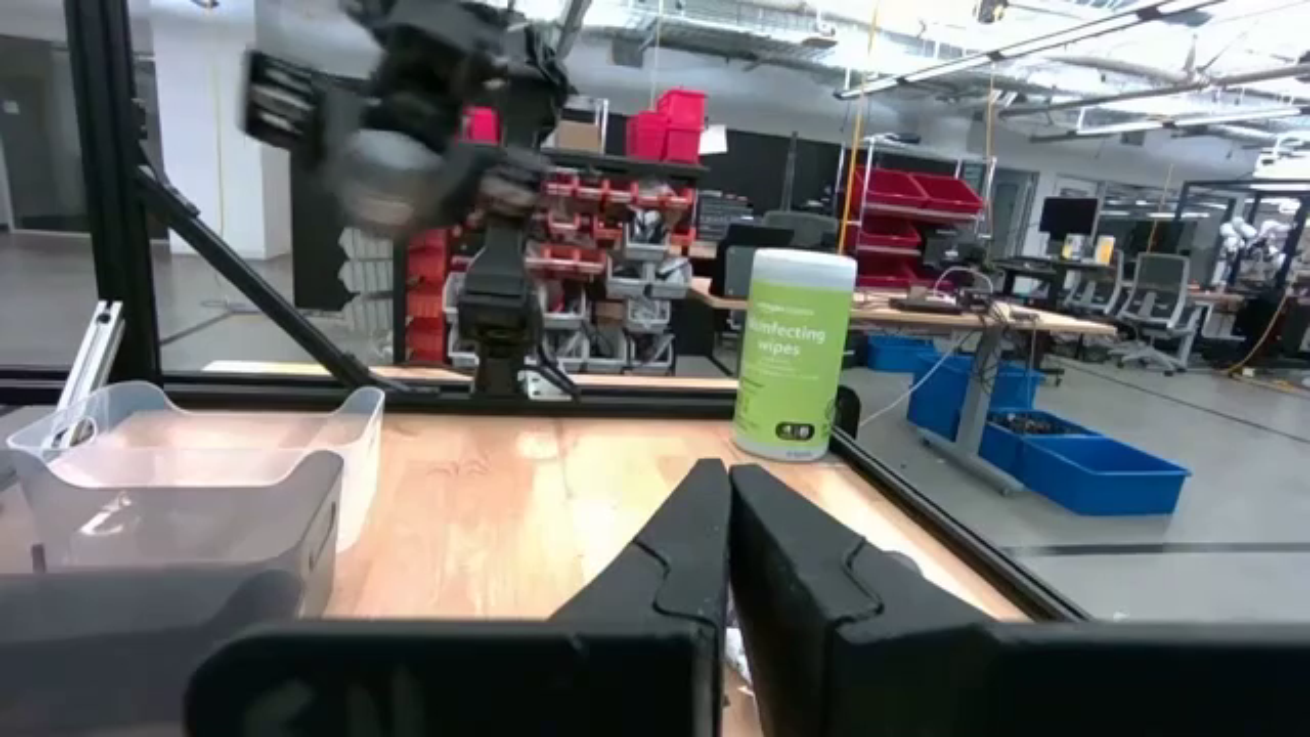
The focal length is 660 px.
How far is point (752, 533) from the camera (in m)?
0.081
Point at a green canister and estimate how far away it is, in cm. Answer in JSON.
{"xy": [803, 279], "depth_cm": 65.5}
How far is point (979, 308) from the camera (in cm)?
260.2
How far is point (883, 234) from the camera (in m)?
3.756
